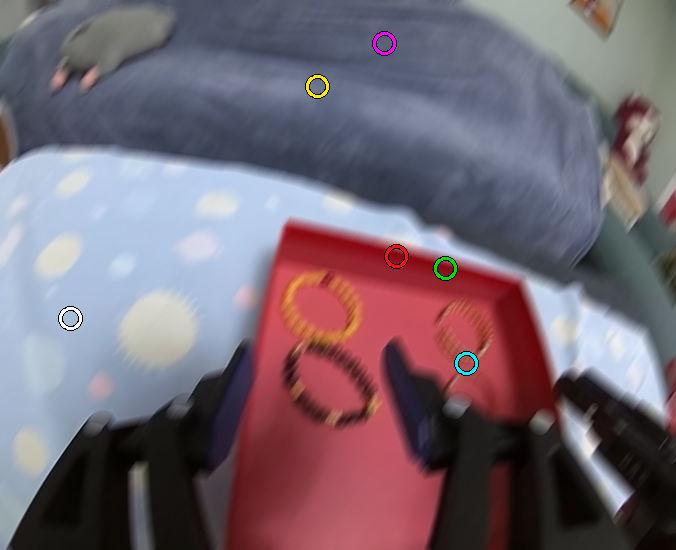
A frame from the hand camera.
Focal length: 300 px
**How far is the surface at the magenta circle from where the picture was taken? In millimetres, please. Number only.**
826

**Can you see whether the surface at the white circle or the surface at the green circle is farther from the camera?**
surface at the green circle

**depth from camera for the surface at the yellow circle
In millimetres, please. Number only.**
704

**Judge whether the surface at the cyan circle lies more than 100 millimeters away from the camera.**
Yes.

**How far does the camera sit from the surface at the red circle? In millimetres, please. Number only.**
248

